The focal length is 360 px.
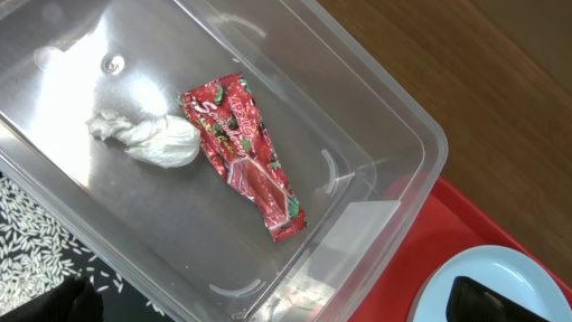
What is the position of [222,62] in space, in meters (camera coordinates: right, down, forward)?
(-0.054, -0.084, 0.307)

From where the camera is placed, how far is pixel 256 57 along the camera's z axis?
0.311m

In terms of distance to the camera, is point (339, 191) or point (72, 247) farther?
point (339, 191)

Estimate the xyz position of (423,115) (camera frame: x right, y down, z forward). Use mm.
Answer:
(86, -28, 231)

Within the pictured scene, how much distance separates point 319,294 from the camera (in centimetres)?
21.7

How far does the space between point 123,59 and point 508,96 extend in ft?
1.297

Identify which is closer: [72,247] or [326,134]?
[72,247]

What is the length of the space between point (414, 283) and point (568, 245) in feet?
0.649

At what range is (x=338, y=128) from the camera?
0.316 meters

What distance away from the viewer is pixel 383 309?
305 mm

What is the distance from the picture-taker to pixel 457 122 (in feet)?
1.241

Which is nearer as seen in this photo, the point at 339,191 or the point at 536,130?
the point at 339,191

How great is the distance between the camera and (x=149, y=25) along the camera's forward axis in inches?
11.68

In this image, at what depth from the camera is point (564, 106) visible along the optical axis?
43.2cm

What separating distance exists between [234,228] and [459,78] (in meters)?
0.287

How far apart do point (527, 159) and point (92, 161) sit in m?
0.425

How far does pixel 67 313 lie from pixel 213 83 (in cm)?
23.0

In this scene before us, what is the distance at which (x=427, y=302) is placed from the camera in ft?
1.027

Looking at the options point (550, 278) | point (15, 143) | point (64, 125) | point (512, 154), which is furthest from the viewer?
point (512, 154)

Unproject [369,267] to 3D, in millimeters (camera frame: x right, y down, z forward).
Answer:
(46, 59, 200)

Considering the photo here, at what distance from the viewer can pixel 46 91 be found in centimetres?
26.3

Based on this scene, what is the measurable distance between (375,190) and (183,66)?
18.5cm

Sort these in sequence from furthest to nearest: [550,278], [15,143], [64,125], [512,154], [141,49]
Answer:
[512,154] > [550,278] > [141,49] > [64,125] > [15,143]
